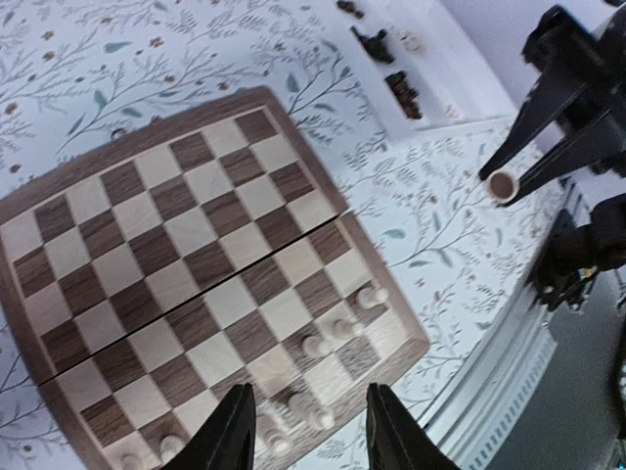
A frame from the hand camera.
The depth at the spot at (310, 177) is 28.0 cm.
Measured from the camera, the spot at (486, 78) sits behind the spot at (482, 211) by 7.8 cm.
From the look of it, the spot at (97, 352) is 18.4 cm from the camera.
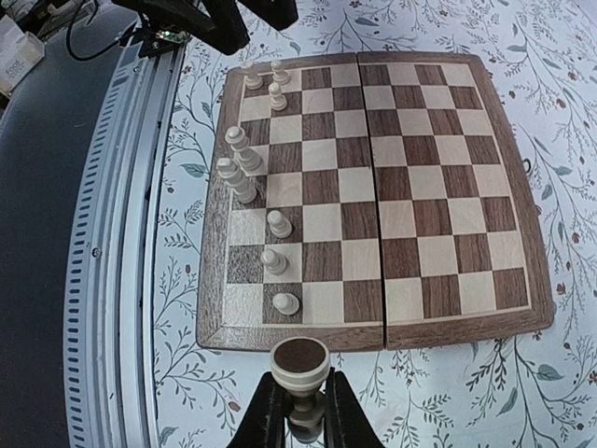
The depth at the spot at (228, 133) is 23.0 cm.
Measured from the camera, the spot at (485, 42) sits behind the spot at (177, 393) by 8.3 cm.
From the look of it, the spot at (239, 75) is 31.8 cm from the camera.
